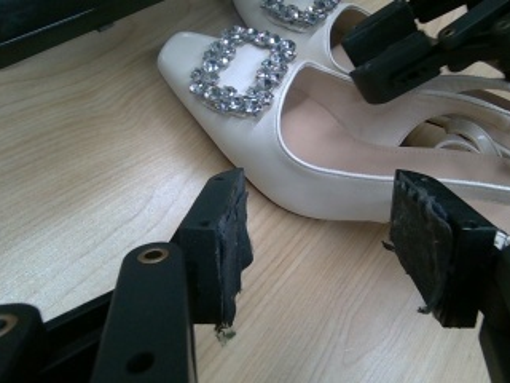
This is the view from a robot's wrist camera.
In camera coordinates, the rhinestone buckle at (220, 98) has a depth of 165 mm.
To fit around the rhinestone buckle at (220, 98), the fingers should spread 40 mm.
